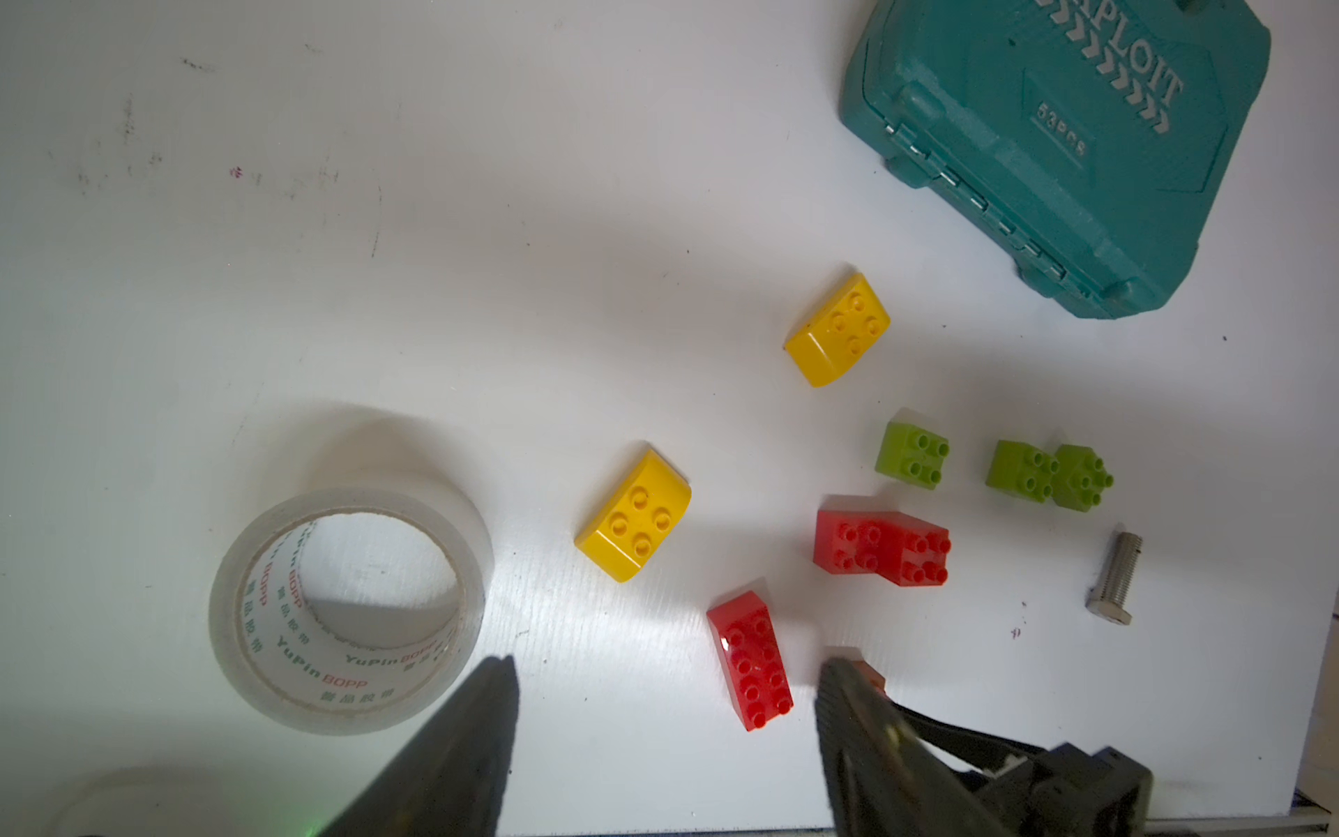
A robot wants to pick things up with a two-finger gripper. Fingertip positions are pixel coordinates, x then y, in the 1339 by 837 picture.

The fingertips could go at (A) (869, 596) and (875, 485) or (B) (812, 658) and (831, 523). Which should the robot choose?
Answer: A

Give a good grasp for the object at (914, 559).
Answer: [[866, 587], [874, 495]]

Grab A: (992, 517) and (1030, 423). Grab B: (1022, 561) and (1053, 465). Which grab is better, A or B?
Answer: A

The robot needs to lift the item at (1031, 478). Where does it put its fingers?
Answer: [[999, 520], [1028, 419]]

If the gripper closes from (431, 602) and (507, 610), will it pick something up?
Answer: Yes

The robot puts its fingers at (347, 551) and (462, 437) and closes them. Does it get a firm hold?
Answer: Yes

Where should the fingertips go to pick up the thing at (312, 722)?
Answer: [[426, 610], [489, 650]]

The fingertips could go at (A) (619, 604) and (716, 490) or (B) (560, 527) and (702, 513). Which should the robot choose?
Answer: B

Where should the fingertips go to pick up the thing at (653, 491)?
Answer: [[596, 481], [672, 545]]

